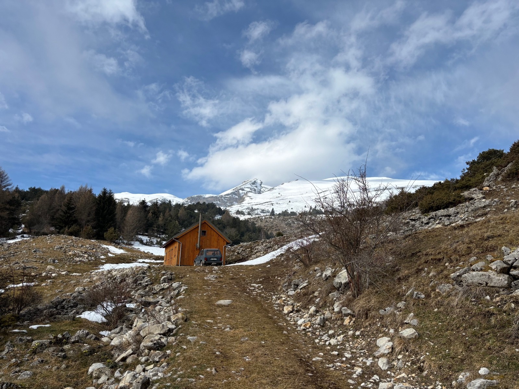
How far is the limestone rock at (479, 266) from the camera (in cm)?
683.0
